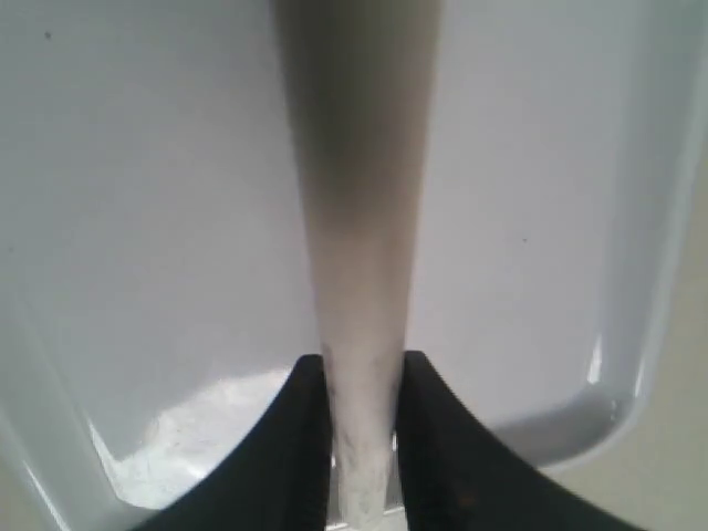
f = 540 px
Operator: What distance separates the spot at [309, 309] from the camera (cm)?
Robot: 15.1 cm
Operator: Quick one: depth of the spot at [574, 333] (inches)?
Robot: 7.0 in
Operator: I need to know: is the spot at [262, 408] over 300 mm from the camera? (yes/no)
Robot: no
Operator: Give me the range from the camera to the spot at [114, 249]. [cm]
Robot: 13.2 cm
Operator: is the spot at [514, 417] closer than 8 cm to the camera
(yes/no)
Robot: no
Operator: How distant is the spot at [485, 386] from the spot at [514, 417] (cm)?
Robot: 2.1 cm
